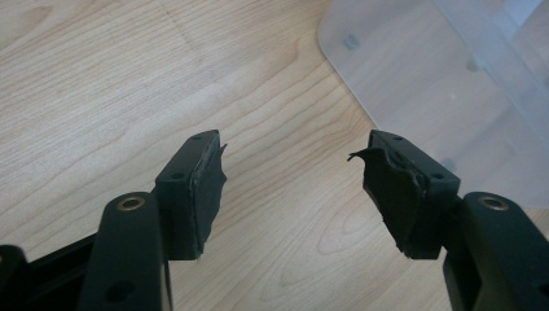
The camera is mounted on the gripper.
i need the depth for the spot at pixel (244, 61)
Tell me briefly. Depth: 0.195 metres.
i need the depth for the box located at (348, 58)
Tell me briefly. Depth: 0.190 metres.
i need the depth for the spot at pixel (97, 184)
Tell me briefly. Depth: 0.160 metres.
